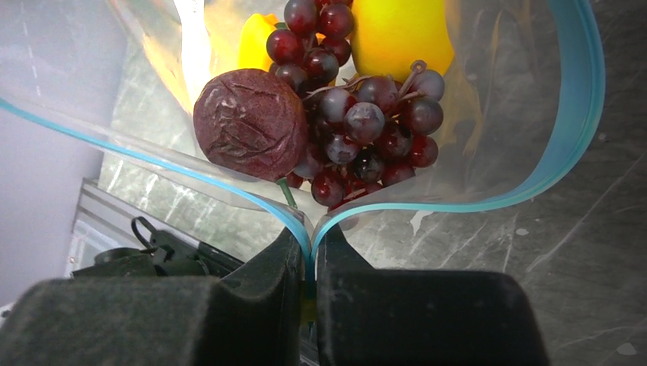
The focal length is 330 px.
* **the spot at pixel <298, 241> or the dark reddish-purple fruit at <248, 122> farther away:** The dark reddish-purple fruit at <248, 122>.
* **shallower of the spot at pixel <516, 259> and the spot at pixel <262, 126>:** The spot at pixel <262, 126>.
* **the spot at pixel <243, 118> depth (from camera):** 14.4 cm.
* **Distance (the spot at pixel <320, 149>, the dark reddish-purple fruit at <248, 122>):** 4.6 cm.
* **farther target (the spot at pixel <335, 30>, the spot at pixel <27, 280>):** The spot at pixel <27, 280>.
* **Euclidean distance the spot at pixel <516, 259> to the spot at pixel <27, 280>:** 68.1 cm.
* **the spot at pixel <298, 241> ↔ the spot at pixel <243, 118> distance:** 6.5 cm.
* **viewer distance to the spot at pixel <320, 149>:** 17.7 cm.
